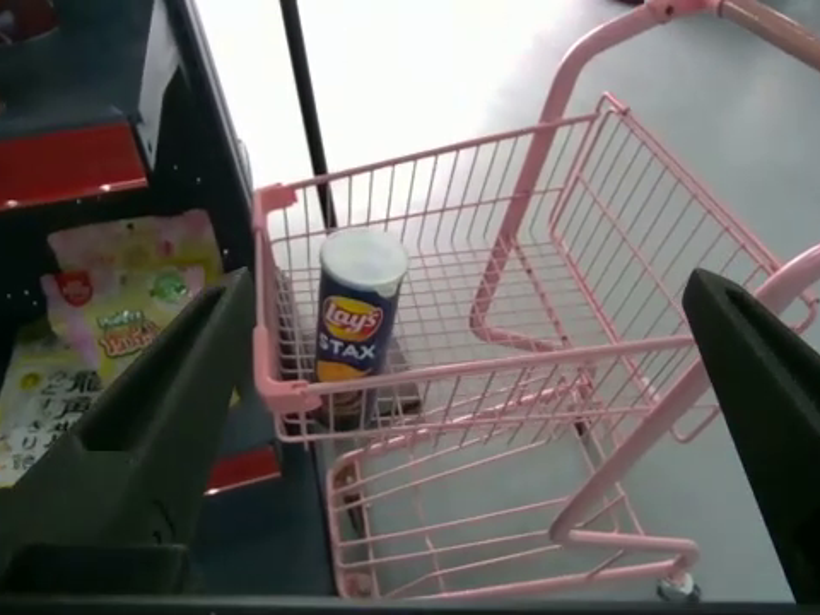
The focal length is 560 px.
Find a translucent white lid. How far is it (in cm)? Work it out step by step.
Position in the image: (363, 253)
Edges: (322, 244), (406, 272)
Size in pixels = √((406 - 322)² + (272 - 244)²) = 89 px
True size ≈ 6.9 cm
Depth = focal length × true size / size in pixels = 560 × 6.9 / 89 = 43.4 cm
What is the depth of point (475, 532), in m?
1.08
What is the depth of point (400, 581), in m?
1.01
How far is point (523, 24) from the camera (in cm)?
273.3
